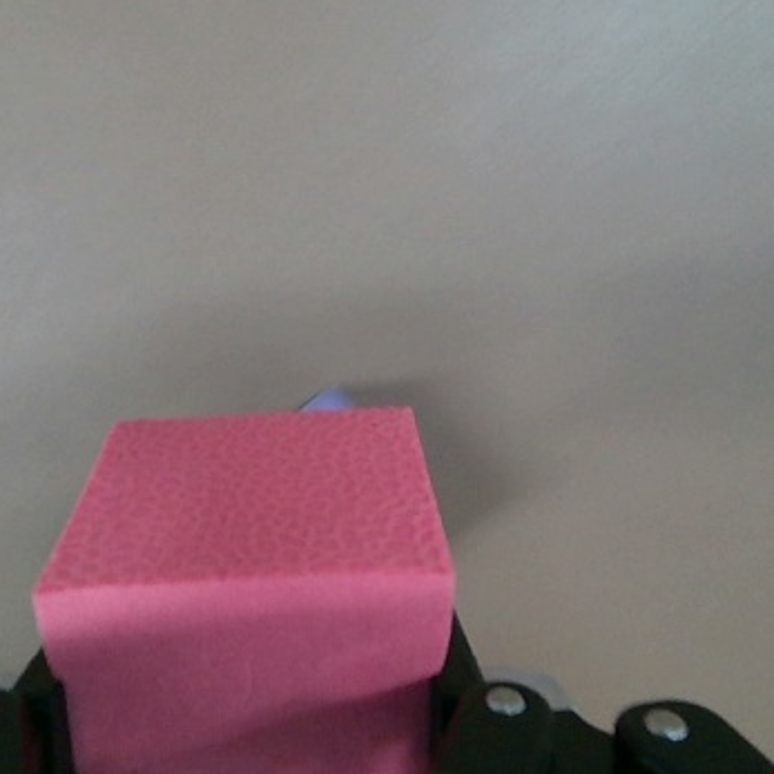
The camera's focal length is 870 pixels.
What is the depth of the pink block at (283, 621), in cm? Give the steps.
Physical span ≈ 5.5 cm
Edges: (39, 621), (449, 621)
Apparent span = 449 − 39 = 410 px
Distance = focal length × physical span ÷ apparent span = 870 × 5.5 ÷ 410 = 11.7 cm
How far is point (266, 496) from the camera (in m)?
0.137
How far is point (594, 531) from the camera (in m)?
0.348
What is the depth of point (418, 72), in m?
0.330
